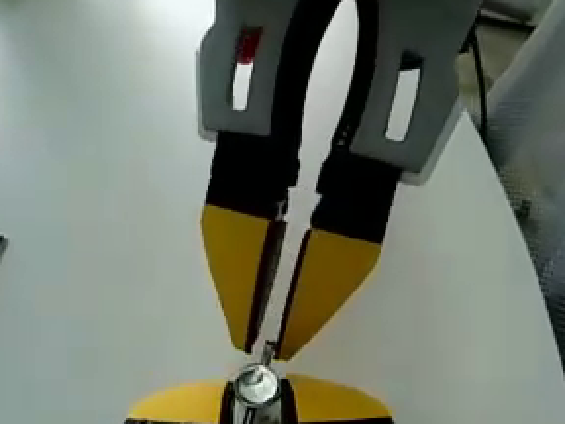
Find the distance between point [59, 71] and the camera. 0.332 m
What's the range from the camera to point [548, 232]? 0.240 m
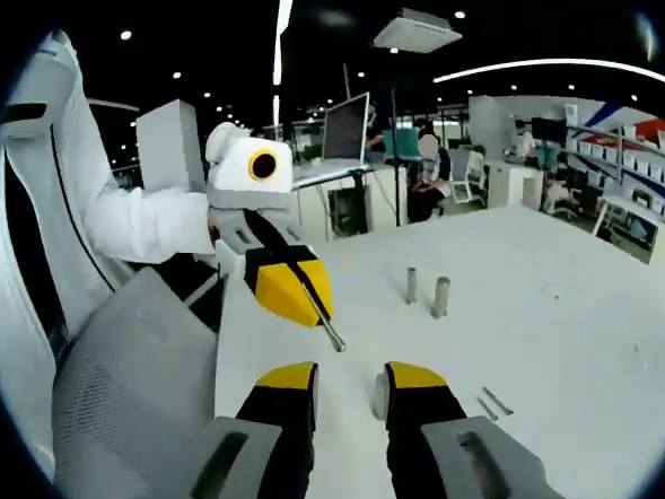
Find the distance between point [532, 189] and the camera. 2.548 m
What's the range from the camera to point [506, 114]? 3.611 m
